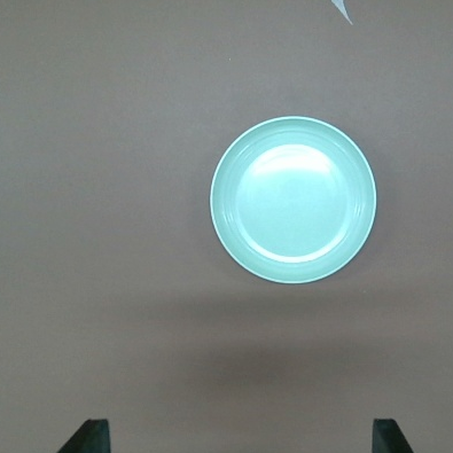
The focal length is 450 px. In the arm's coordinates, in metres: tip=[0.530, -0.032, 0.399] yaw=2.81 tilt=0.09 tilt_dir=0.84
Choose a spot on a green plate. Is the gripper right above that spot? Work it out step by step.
Green plate: pixel (294, 193)
Going straight down, the gripper lands at: (274, 255)
Gap right in the picture ≈ 0.026 m
Gap up in the picture ≈ 0.077 m
Picture right, in the arm's axes = (cos(yaw), sin(yaw)) = (cos(2.81), sin(2.81)) = (-0.946, 0.326)
Picture up, in the arm's axes = (-sin(yaw), cos(yaw)) = (-0.326, -0.946)
Move = gap right * picture right + gap up * picture up = 0.026 * (-0.946, 0.326) + 0.077 * (-0.326, -0.946) = (-0.050, -0.064) m
Target = tip + move = (0.530, -0.032) + (-0.050, -0.064) = (0.480, -0.096) m
Distance to move = sqrt((-0.050)^2 + (-0.064)^2) = 0.081 m
Lined up (within 0.02 m)? 0.081 >= 0.02, so no
